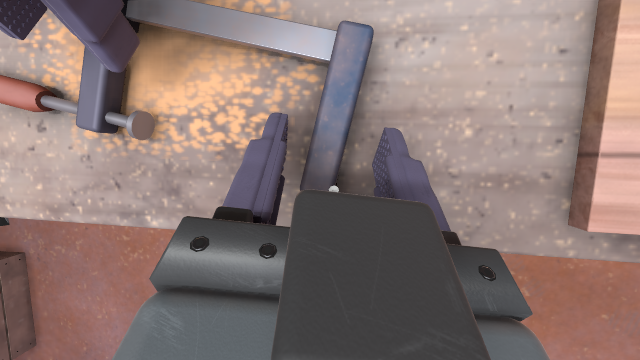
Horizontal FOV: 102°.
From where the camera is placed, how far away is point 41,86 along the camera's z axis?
20.3 cm

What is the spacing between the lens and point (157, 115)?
20.6 cm

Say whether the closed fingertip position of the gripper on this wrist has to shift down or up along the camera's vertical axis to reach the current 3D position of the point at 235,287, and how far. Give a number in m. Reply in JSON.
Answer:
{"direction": "down", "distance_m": 0.049}

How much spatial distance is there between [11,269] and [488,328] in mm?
1762

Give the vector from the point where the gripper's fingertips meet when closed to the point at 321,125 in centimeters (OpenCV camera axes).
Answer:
(-0.7, -1.1, 1.1)

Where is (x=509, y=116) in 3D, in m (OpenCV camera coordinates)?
(0.128, -0.043, 0.175)

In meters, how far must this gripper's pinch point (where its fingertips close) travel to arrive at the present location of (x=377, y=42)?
0.08

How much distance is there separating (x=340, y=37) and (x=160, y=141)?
0.523 ft

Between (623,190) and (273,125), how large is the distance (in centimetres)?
21.3

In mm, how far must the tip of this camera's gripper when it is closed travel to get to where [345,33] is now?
67

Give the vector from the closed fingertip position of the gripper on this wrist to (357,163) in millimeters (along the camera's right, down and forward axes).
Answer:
(20, 12, 34)

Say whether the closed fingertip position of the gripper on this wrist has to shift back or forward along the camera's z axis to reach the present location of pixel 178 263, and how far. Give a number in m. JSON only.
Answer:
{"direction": "back", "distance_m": 0.093}

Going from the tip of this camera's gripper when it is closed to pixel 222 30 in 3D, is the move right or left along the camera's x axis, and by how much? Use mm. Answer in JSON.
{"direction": "left", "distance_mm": 75}

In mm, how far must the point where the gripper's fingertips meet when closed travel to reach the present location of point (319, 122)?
19

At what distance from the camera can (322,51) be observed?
0.17 m

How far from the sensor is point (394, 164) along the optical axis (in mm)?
123

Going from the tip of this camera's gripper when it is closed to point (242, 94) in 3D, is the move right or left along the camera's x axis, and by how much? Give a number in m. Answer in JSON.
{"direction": "left", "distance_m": 0.067}

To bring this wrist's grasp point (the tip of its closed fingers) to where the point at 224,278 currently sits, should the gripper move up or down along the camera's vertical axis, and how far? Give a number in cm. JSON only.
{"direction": "down", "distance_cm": 4.7}

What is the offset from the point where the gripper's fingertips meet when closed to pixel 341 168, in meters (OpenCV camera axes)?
(0.008, 0.015, 0.036)

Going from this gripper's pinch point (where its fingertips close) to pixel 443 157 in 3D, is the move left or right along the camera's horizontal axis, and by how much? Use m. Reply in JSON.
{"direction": "right", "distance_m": 0.080}
